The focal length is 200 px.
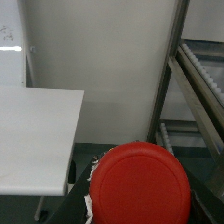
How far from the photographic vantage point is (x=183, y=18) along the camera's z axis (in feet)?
2.812

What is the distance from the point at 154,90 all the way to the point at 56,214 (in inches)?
47.37

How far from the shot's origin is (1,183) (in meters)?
0.438

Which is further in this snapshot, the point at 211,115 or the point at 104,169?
the point at 211,115

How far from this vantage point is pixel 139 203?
6.5cm

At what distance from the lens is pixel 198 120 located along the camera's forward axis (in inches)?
25.03

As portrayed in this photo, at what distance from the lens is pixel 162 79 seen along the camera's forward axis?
3.254 ft

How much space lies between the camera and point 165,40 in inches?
41.80

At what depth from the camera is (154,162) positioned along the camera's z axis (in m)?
0.069

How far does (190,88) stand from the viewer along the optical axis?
0.757 metres

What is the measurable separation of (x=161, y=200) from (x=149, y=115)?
1274mm

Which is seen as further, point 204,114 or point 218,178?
point 204,114

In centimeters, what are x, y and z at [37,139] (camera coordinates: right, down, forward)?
(-21.5, 8.1, 57.0)

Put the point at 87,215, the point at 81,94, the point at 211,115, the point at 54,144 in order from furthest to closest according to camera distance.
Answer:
the point at 81,94, the point at 211,115, the point at 54,144, the point at 87,215

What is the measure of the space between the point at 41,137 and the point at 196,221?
568 millimetres

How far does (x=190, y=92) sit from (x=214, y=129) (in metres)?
0.204

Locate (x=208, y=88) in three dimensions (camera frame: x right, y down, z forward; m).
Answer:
(0.394, -0.098, 0.790)

